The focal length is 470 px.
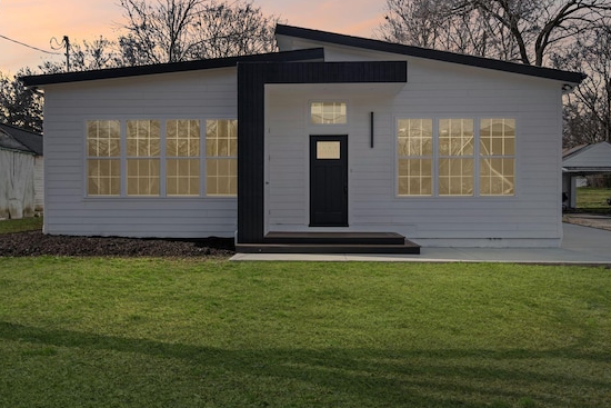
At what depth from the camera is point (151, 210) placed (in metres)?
10.6

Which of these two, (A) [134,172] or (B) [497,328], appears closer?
(B) [497,328]

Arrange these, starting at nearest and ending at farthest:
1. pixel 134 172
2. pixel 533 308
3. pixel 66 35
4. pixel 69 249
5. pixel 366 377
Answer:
pixel 366 377, pixel 533 308, pixel 69 249, pixel 134 172, pixel 66 35

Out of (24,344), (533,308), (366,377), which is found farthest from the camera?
(533,308)

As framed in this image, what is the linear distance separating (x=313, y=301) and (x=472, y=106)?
271 inches

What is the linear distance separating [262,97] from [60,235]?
18.4ft

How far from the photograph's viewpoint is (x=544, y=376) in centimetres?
349

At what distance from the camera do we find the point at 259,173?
9.13 metres

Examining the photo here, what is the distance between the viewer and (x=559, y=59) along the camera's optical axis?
29009 mm

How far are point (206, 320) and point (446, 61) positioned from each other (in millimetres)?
7906

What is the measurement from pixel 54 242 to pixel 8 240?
112 centimetres

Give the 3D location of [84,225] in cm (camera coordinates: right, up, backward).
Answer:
(-501, -48, -1067)

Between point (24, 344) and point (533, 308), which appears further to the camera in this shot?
point (533, 308)

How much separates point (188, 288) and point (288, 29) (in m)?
7.01

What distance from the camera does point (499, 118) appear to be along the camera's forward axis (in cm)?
1043

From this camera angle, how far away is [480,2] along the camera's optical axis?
2264 centimetres

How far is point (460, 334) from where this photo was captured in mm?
4457

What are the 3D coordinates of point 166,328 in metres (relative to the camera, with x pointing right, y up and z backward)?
(-1.33, -1.19, -4.52)

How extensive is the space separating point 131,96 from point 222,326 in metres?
7.63

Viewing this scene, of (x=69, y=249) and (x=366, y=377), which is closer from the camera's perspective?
(x=366, y=377)

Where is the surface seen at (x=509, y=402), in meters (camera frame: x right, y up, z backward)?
(1.28, -1.25, -3.02)

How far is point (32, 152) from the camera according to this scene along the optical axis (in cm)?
1940

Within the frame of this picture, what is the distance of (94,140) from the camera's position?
10648mm
